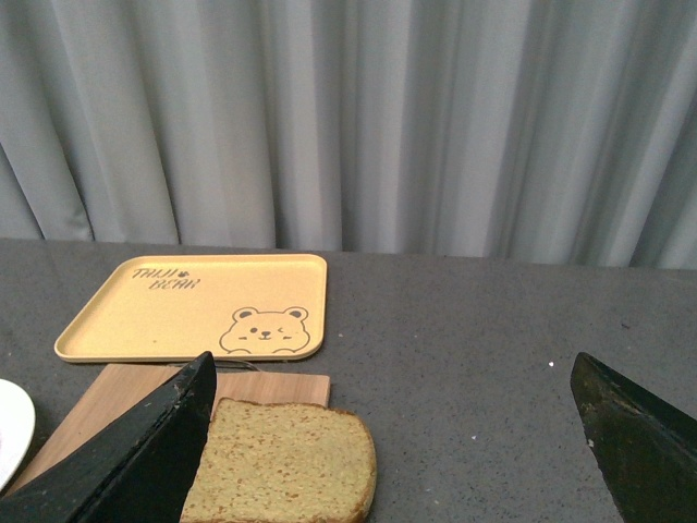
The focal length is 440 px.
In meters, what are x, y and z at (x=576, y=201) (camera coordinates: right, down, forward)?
(0.340, -0.099, 0.644)

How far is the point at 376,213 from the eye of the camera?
0.705 m

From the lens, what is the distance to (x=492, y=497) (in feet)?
1.148

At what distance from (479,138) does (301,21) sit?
28.8 centimetres

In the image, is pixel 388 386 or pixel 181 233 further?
pixel 181 233

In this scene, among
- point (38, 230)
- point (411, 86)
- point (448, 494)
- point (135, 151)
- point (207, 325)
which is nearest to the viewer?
point (448, 494)

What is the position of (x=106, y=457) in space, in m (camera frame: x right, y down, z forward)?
(-0.038, 0.030, 0.067)

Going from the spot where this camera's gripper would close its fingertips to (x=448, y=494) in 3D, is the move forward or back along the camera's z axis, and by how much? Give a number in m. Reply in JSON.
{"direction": "forward", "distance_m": 0.251}

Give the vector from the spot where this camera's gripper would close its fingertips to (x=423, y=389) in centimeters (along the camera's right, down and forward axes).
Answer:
(6.9, 10.5, 35.0)

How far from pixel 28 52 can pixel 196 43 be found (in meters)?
0.250

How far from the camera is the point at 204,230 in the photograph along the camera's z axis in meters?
0.724

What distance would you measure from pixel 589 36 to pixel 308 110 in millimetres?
373

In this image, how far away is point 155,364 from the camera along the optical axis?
0.482m

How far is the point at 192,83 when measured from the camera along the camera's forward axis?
59.0 centimetres

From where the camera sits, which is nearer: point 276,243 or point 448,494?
point 448,494

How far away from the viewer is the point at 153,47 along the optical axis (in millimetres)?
589

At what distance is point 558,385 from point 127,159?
2.121ft

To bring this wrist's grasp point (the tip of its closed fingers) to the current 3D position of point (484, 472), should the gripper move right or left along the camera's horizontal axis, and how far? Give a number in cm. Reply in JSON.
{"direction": "right", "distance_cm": 10.8}

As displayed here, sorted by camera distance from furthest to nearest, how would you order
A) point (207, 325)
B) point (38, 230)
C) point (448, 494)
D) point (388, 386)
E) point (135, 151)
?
point (38, 230)
point (135, 151)
point (207, 325)
point (388, 386)
point (448, 494)

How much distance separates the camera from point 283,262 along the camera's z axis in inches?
26.59

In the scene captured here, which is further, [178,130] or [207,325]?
[178,130]

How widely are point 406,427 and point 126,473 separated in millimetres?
373

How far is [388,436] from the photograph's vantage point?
400 mm

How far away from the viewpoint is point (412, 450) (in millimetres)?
387

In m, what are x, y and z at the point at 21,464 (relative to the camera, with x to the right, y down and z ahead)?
(-0.282, 0.170, 0.370)

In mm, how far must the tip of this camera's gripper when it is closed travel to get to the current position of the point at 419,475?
312

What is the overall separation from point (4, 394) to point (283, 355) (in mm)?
267
